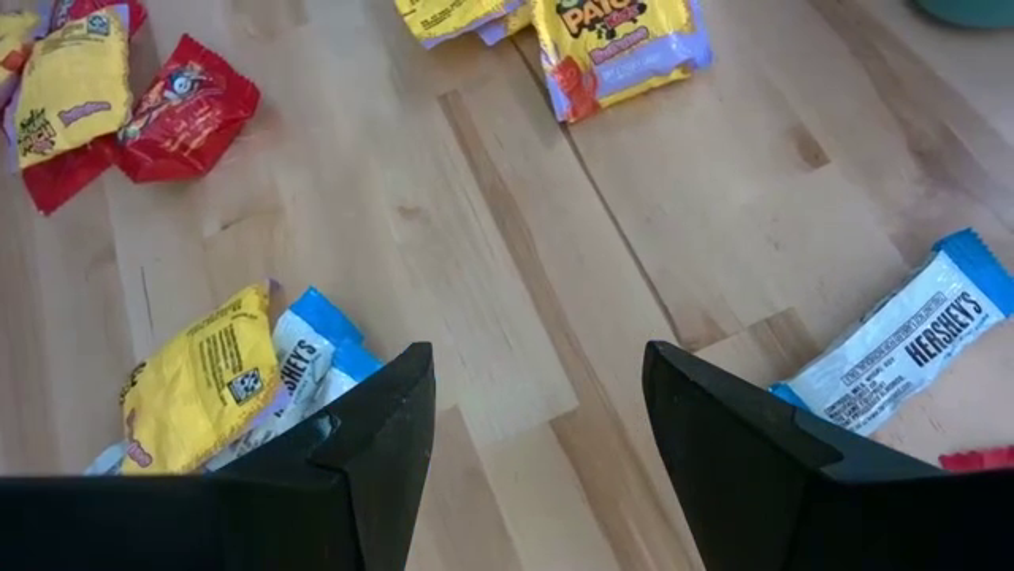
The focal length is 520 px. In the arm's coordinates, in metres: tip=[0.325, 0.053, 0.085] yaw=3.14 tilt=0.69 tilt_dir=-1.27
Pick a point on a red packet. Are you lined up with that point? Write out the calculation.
Red packet: at (195, 110)
Going straight down, the gripper lands at: (590, 400)
Offset right in the image ≈ -0.183 m
Offset up in the image ≈ 0.139 m
Image right, in the arm's axes = (cos(yaw), sin(yaw)) = (cos(3.14), sin(3.14)) = (-1.000, 0.002)
Image up, in the arm's axes = (-sin(yaw), cos(yaw)) = (-0.002, -1.000)
Move = offset right × image right + offset up × image up = -0.183 × (-1.000, 0.002) + 0.139 × (-0.002, -1.000) = (0.183, -0.139) m
New position = tip + move = (0.325, 0.053) + (0.183, -0.139) = (0.508, -0.086) m
Distance to move = √(0.183² + (-0.139)²) = 0.230 m
Lined up (within 0.02 m)? 0.230 ≥ 0.02, so no
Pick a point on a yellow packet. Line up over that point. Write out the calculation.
Yellow packet: at (202, 389)
Going straight down, the gripper lands at: (590, 400)
Offset right in the image ≈ -0.140 m
Offset up in the image ≈ 0.003 m
Image right, in the arm's axes = (cos(yaw), sin(yaw)) = (cos(3.14), sin(3.14)) = (-1.000, 0.002)
Image up, in the arm's axes = (-sin(yaw), cos(yaw)) = (-0.002, -1.000)
Move = offset right × image right + offset up × image up = -0.140 × (-1.000, 0.002) + 0.003 × (-0.002, -1.000) = (0.140, -0.003) m
New position = tip + move = (0.325, 0.053) + (0.140, -0.003) = (0.465, 0.050) m
Distance to move = √(0.140² + (-0.003)²) = 0.140 m
Already lined up (within 0.02 m)? 0.140 ≥ 0.02, so no
